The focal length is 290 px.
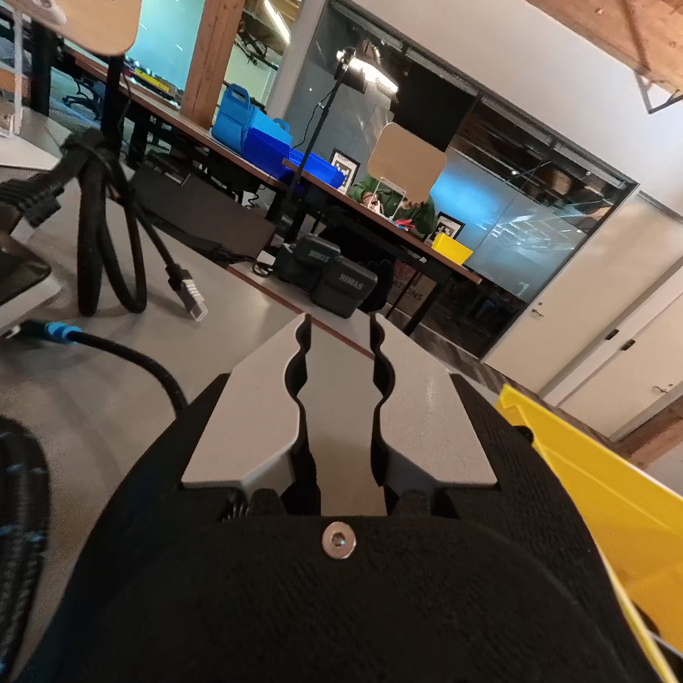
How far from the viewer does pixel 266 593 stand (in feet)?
0.145

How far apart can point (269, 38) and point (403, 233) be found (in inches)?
137.34

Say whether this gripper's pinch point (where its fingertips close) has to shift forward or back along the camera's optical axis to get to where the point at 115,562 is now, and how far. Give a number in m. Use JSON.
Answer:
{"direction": "back", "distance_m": 0.102}

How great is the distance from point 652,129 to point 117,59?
439.0cm

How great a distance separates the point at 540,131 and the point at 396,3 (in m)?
1.918

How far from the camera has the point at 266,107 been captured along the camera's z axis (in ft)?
10.790

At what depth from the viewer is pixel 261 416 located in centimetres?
7.9

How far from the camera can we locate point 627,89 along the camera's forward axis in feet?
8.891

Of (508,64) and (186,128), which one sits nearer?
(186,128)

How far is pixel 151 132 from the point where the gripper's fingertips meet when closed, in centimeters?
226.6

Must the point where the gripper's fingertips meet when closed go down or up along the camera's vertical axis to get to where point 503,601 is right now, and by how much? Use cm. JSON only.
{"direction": "down", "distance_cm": 5.3}

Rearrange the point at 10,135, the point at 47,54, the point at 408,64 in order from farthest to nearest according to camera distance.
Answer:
the point at 408,64, the point at 47,54, the point at 10,135

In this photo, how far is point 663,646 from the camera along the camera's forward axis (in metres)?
0.149

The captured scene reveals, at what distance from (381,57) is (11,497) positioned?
4.447 m

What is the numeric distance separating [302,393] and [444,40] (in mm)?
4102

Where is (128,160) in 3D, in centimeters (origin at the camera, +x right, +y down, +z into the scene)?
(-140.4, -119.3, 189.0)

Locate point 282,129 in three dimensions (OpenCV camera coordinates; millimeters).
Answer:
(-388, -1399, 1890)

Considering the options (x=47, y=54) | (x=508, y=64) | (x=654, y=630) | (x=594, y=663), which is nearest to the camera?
(x=594, y=663)

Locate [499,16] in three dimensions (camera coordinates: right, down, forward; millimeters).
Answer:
(1484, -3053, 2695)

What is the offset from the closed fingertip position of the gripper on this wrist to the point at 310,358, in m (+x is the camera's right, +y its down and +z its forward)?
(-0.034, 0.032, 0.170)

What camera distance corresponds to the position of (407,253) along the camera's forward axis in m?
1.656

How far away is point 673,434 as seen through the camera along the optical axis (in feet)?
8.007

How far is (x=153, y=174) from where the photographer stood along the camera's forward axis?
49.2 centimetres

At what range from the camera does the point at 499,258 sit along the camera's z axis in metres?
3.472

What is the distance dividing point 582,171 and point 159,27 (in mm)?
4947

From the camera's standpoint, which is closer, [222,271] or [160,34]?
[222,271]
